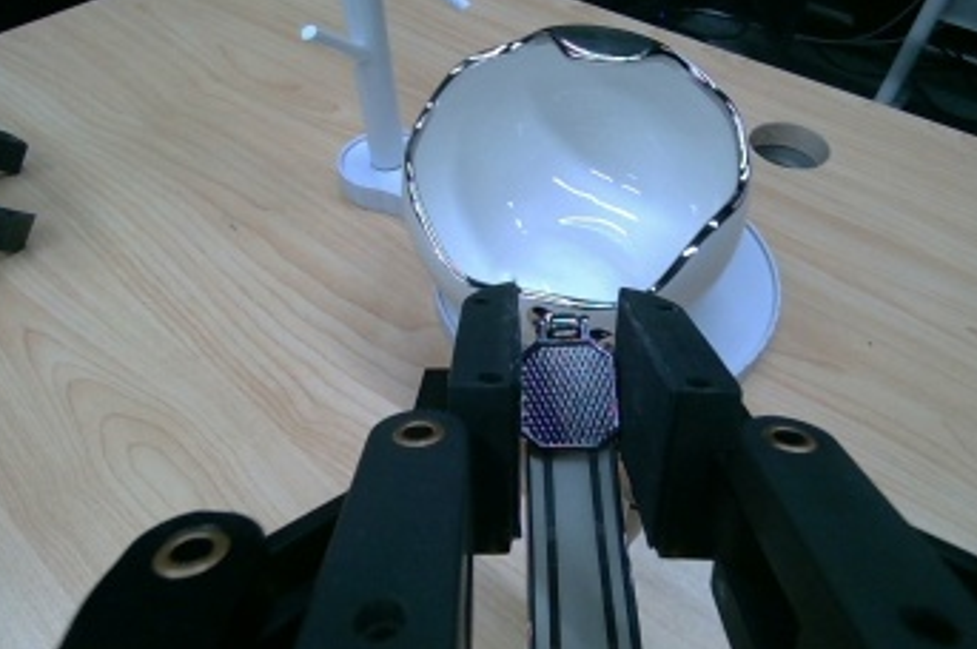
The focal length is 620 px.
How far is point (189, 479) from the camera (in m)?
0.250
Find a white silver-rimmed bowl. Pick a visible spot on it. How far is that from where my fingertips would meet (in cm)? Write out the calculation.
Where the fingertips would meet: at (566, 354), depth: about 11.2 cm
White silver-rimmed bowl: at (579, 149), depth: about 29.5 cm
Forward = object depth - fingertip depth = 29.5 - 11.2 = 18.3 cm
Right of the fingertips: about 2.1 cm
Down from the fingertips: about -8.7 cm
Distance = sqrt(forward^2 + right^2 + down^2) = sqrt(18.3^2 + 2.1^2 + (-8.7)^2) = 20.4 cm
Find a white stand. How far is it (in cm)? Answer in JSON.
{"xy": [374, 155], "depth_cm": 34.8}
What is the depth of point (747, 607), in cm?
7.0
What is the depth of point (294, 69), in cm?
45.3
